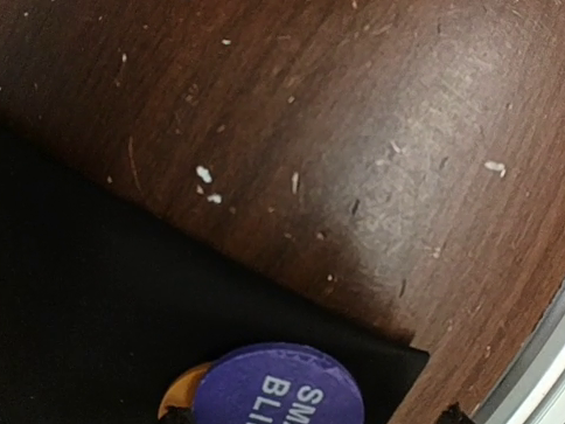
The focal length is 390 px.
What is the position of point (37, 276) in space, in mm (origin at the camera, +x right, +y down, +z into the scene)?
(-69, 17, 95)

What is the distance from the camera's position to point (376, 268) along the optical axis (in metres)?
0.108

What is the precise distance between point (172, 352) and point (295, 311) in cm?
3.6

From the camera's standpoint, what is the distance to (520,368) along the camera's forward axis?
125 millimetres

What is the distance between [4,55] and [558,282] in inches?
7.68

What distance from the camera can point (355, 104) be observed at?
99 millimetres

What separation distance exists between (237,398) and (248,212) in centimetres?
4.9

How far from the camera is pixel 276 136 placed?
0.100m

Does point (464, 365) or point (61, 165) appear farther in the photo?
point (464, 365)

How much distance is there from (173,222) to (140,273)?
0.053 feet

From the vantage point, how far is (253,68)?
9.6 cm

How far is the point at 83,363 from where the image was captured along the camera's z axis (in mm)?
100

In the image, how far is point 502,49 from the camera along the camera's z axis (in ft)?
0.322

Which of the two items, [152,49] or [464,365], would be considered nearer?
[152,49]

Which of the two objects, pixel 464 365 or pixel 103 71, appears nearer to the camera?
pixel 103 71

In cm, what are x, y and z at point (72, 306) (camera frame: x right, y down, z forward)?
(-5.9, 2.5, 9.7)

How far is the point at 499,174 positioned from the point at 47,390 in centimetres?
15.6

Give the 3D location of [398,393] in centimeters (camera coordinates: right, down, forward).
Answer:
(3.4, 5.3, 10.4)

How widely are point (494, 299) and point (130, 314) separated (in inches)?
4.40

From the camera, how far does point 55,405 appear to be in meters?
0.102

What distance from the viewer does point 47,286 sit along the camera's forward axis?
96 millimetres
